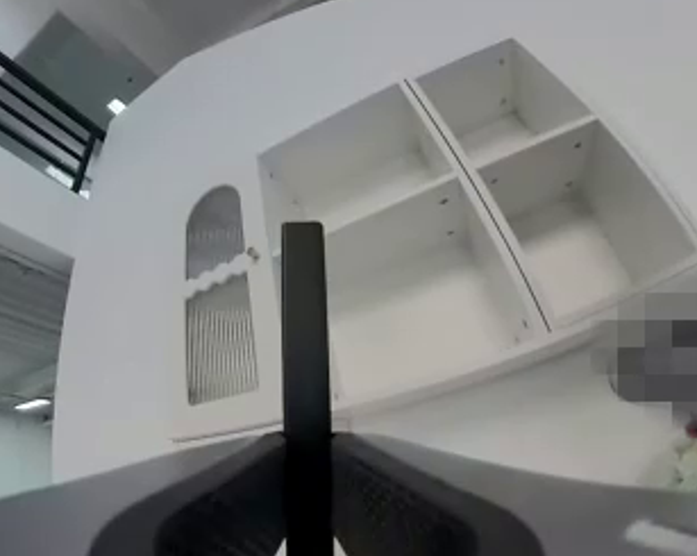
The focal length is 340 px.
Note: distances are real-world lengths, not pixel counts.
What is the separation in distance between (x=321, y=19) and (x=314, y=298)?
1932mm

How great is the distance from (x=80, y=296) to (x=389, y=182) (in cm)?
157.9

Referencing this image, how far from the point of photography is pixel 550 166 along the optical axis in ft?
2.025

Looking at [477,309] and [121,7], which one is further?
[121,7]

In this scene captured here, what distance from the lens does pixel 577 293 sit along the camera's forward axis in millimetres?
653

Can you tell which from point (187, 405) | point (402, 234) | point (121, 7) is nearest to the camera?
point (187, 405)

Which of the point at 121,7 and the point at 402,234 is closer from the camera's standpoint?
the point at 402,234

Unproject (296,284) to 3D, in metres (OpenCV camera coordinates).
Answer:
(-0.019, 0.003, 0.125)

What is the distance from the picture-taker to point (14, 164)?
4.337 ft

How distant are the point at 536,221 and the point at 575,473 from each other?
527 mm

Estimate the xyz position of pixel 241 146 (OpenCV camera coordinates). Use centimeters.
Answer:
(-43.0, -54.0, 129.4)

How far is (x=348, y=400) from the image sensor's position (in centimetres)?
51.5

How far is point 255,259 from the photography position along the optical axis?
0.670 m

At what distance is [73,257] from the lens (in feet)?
5.227

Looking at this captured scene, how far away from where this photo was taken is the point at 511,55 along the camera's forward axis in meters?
0.696

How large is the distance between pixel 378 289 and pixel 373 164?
0.357 meters

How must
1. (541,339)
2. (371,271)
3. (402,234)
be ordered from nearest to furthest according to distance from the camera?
1. (541,339)
2. (402,234)
3. (371,271)

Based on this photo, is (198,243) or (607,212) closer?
(607,212)

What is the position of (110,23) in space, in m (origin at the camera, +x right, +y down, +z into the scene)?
(-2.289, -2.523, 2.397)

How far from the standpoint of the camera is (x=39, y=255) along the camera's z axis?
1483 mm

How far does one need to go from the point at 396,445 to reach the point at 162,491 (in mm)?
68

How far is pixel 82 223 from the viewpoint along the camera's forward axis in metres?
1.712

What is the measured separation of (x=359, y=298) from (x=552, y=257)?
450mm
